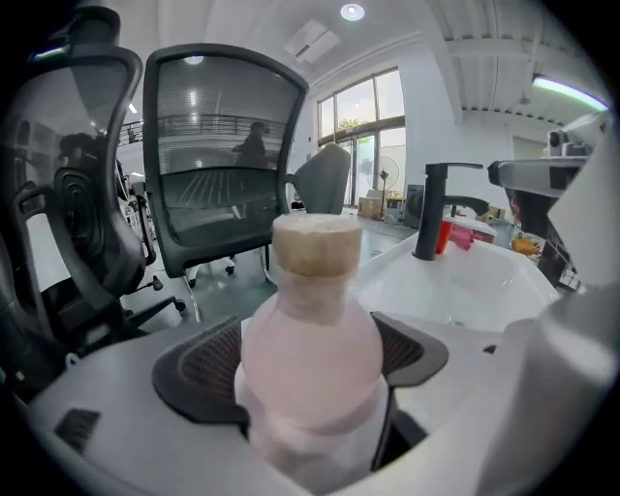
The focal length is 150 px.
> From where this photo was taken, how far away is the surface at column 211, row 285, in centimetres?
It's 92.9 centimetres away.
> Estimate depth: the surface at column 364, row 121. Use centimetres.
Its depth is about 349.2 centimetres.
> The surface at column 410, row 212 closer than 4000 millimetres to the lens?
yes
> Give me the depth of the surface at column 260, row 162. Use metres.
About 0.447 metres from the camera.
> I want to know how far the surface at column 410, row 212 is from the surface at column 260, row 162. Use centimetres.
295.8 centimetres or so.
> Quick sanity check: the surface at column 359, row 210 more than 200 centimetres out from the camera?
yes
